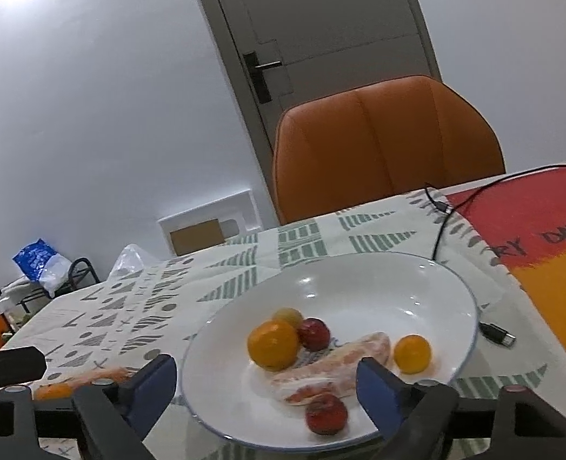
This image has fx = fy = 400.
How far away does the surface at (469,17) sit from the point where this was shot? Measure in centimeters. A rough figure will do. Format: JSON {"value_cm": 112}
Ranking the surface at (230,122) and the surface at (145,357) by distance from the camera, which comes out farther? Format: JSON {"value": "surface at (230,122)"}
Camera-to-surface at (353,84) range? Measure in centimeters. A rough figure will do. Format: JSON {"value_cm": 162}
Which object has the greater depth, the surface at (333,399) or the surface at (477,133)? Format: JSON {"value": "surface at (477,133)"}
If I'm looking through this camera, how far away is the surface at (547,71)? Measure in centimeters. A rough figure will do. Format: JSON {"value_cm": 82}
